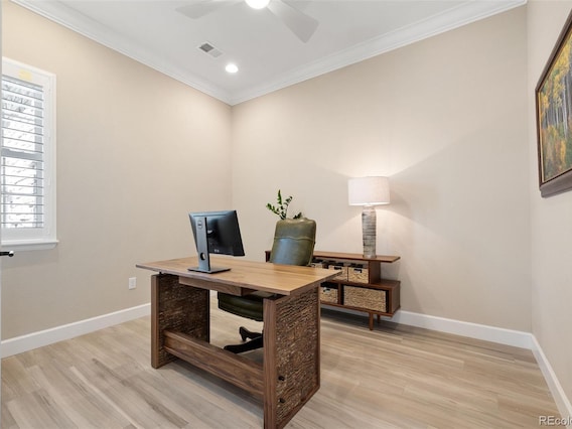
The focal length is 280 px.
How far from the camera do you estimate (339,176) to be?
3427mm

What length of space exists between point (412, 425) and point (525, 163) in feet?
7.46

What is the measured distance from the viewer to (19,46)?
7.79 ft

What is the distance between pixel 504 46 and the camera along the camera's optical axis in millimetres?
2531

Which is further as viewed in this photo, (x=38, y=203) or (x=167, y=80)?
(x=167, y=80)

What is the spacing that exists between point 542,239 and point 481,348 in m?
1.06

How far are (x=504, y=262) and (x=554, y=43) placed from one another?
1.68 metres

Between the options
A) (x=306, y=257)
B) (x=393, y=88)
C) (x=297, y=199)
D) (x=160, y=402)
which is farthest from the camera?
(x=297, y=199)

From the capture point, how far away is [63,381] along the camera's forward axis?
1.95 m

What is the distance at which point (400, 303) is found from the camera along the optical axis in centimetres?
299

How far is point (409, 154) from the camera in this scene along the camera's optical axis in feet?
9.75

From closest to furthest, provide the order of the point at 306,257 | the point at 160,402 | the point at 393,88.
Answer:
1. the point at 160,402
2. the point at 306,257
3. the point at 393,88

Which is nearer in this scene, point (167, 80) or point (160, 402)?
point (160, 402)

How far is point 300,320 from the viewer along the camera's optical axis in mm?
1742

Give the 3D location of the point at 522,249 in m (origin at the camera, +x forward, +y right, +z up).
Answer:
(2.46, 2.03, -0.30)

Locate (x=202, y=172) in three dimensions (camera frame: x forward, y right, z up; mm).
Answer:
(4002, -1189, 594)

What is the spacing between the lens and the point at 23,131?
238 centimetres

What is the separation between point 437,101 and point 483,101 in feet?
1.27

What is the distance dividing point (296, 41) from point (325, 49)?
0.38m

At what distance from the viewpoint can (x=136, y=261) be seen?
126 inches

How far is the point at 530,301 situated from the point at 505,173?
3.65 ft

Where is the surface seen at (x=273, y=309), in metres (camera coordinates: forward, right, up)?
(1.51, -0.07, -0.51)
